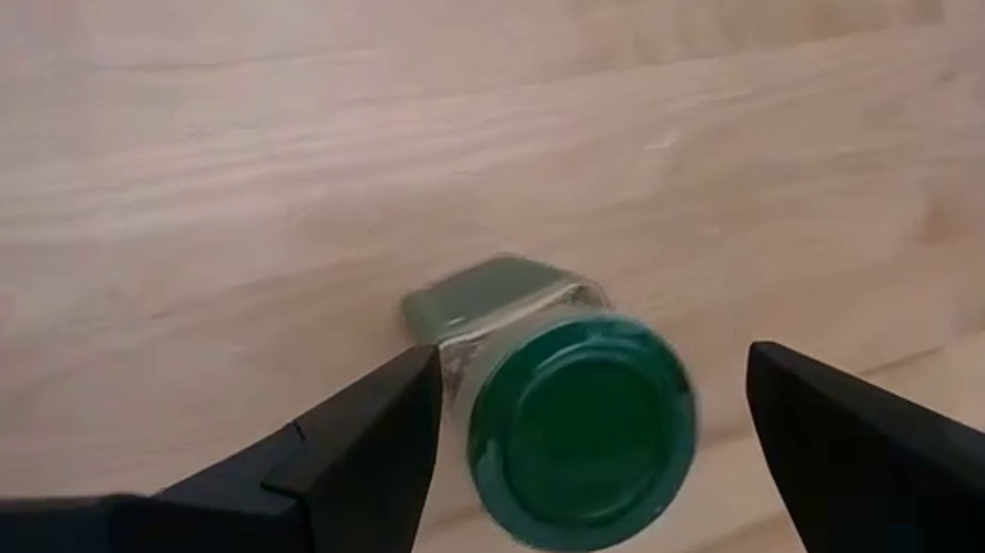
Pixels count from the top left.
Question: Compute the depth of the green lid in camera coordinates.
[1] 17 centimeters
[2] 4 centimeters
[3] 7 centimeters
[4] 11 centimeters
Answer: 4

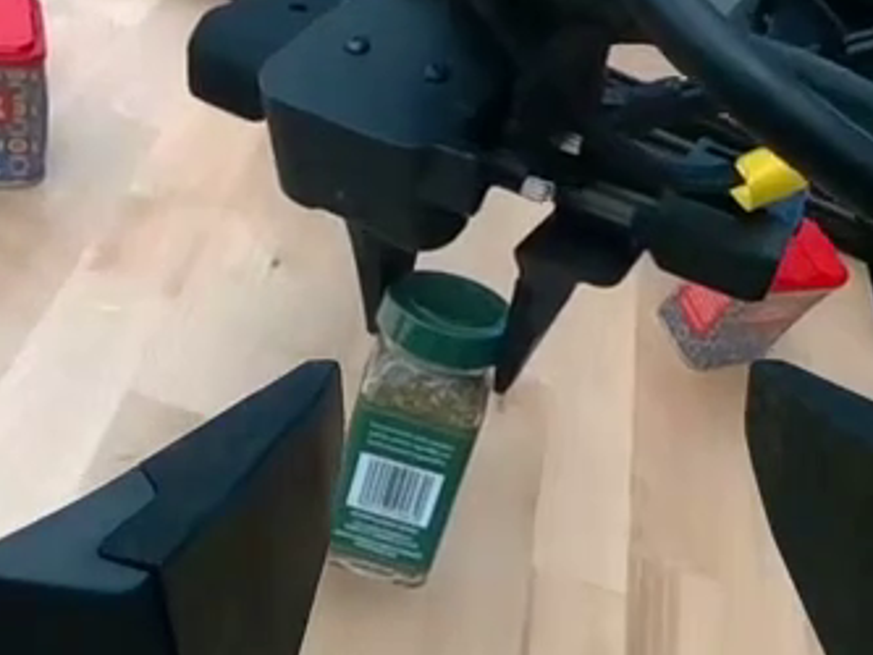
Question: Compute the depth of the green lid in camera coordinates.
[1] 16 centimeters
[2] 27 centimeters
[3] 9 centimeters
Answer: 2

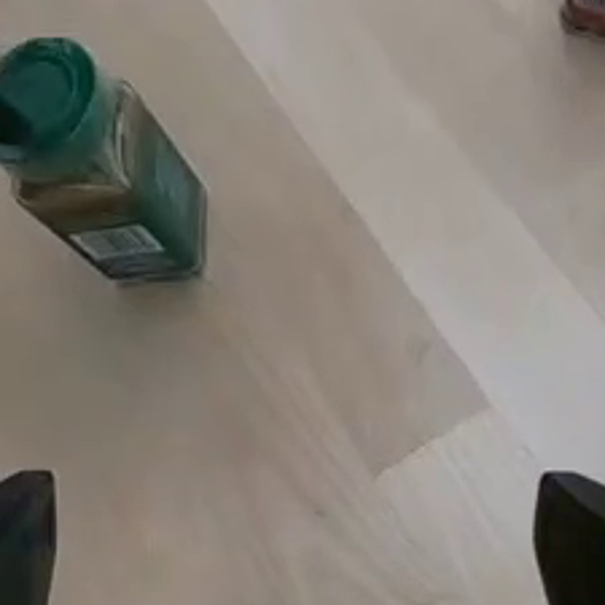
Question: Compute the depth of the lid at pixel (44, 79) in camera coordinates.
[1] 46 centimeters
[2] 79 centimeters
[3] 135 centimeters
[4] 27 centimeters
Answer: 4

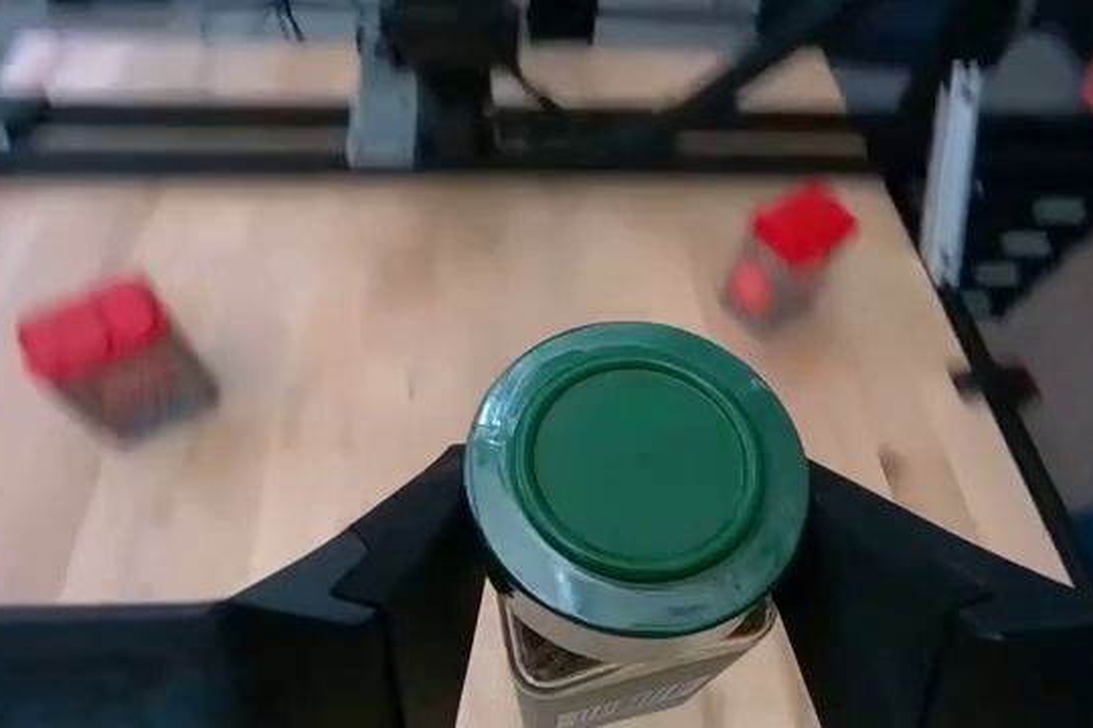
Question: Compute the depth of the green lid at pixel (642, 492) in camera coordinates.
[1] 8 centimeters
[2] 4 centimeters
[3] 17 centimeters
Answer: 1

